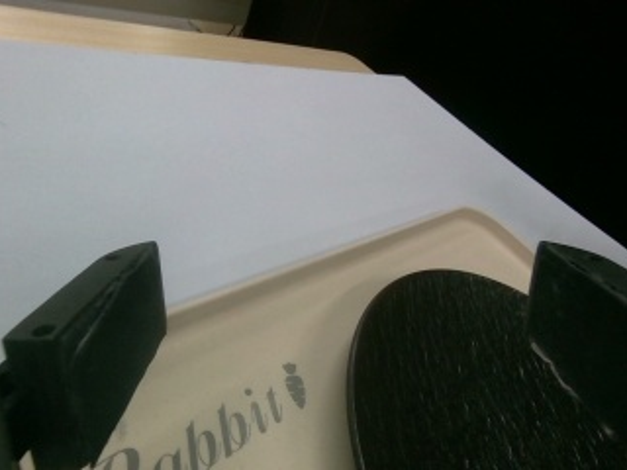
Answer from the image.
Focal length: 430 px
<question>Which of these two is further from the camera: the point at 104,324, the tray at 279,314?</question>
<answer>The tray at 279,314 is further away.</answer>
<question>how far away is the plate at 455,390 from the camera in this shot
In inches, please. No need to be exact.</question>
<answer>Looks like 8 inches.</answer>
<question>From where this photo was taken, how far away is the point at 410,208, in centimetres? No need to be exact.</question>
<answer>About 35 centimetres.</answer>
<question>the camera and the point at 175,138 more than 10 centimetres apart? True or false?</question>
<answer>True.</answer>
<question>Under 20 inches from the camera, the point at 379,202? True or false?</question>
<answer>True.</answer>
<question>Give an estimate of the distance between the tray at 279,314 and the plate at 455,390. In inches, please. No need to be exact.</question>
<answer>Around 3 inches.</answer>
